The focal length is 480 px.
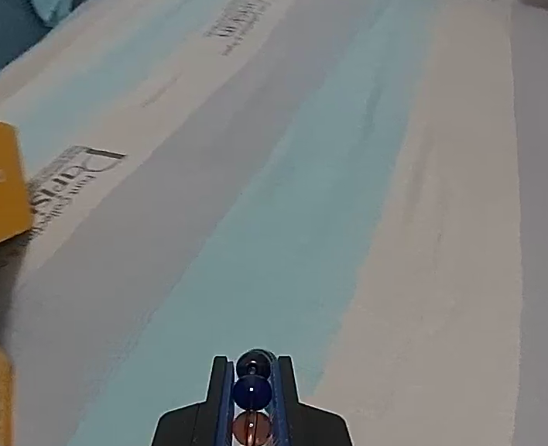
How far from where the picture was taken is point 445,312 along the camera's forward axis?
0.375 metres

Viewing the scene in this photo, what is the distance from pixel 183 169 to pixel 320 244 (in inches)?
8.00

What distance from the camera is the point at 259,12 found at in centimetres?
90.0

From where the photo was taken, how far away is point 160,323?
382 mm

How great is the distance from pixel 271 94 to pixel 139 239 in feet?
1.071

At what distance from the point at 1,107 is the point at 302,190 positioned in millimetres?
603

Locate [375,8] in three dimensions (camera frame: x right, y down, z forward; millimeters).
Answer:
(206, -433, 881)

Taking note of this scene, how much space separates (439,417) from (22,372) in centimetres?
33.2

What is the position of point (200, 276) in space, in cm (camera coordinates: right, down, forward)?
(-6.5, 4.8, 41.9)

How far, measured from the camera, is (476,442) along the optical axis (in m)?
0.284

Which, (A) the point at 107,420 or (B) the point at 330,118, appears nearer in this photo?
(A) the point at 107,420

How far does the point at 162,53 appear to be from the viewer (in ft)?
2.710

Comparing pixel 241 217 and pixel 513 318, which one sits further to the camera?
pixel 241 217

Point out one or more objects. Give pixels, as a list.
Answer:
- beaded bracelet (252,426)

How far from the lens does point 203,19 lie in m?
0.909

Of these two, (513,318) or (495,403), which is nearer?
(495,403)

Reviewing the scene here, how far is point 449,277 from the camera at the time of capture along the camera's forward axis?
1.327 ft

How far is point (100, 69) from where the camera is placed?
0.804 metres
